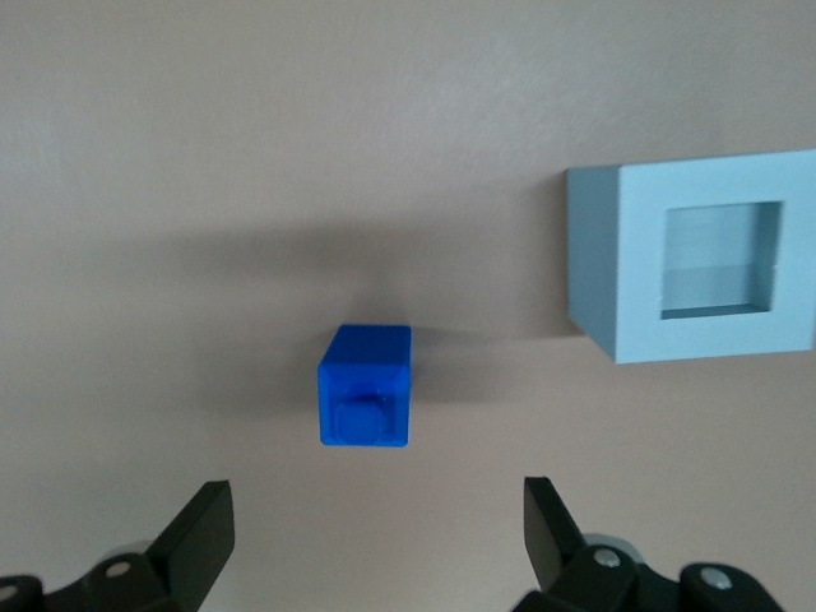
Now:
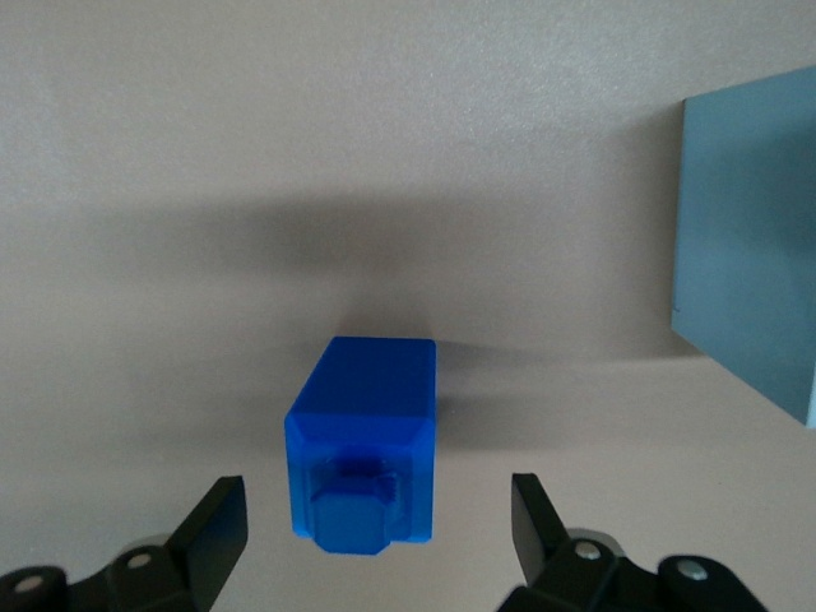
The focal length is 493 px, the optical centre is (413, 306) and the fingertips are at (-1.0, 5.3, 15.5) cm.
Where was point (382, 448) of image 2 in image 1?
[377, 383]
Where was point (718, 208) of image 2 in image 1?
[582, 238]
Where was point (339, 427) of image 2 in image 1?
[352, 371]
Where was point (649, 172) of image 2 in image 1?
[548, 214]
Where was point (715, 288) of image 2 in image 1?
[583, 287]
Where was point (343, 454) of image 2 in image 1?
[353, 388]
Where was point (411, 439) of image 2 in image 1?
[394, 376]
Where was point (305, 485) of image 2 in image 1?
[331, 406]
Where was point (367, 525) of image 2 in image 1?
[369, 425]
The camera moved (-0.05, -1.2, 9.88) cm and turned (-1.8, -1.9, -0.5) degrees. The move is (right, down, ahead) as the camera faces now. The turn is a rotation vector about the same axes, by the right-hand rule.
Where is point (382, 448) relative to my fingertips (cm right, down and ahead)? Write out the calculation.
Same point in image 1: (377, 383)
Lens distortion: small
Without the rotation = (377, 383) rotated by (1.8, 1.9, 0.5) degrees = (393, 367)
Parallax in y = 367 − 448 = -81 px
Pixels from centre = 367 − 306 = 61 px
Depth = (focal length × move down − pixels from centre × move ahead) ÷ parallax = (493 × (-1.2) − 61 × 9.88) ÷ (-81) = (-591.6 − 602.68) ÷ (-81) = -1194.28 ÷ (-81) = 14.7 cm
Right of the camera = (x − centre x) × depth ÷ focal length = (382 − 413) × 14.7 ÷ 493 = -0.9 cm
Down from the camera = (y − centre y) × depth ÷ focal length = (448 − 306) × 14.7 ÷ 493 = 4.2 cm
Offset = (right, down, depth) − fingertips = (-0.9, 4.2, 14.7) − (-1.0, 5.3, 15.5) = (0.1, -1.1, -0.8) cm
Between the fingers? maybe
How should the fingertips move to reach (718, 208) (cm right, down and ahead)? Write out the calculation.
Same point in image 1: (582, 238)
Lens distortion: small
Without the rotation = (582, 238) rotated by (1.8, 1.9, 0.5) degrees = (602, 223)
Parallax in x = 602 − 718 = -116 px
Pixels from centre = 602 − 413 = 189 px
Depth = (focal length × move right − pixels from centre × move ahead) ÷ parallax = (493 × (-0.05) − 189 × 9.88) ÷ (-116) = (-24.65 − 1867.32) ÷ (-116) = -1891.97 ÷ (-116) = 16.3 cm
Right of the camera = (x − centre x) × depth ÷ focal length = (718 − 413) × 16.3 ÷ 493 = 10.1 cm
Down from the camera = (y − centre y) × depth ÷ focal length = (208 − 306) × 16.3 ÷ 493 = -3.2 cm
Offset = (right, down, depth) − fingertips = (10.1, -3.2, 16.3) − (-1.0, 5.3, 15.5) = (11.1, -8.5, 0.8) cm
Between the fingers? no
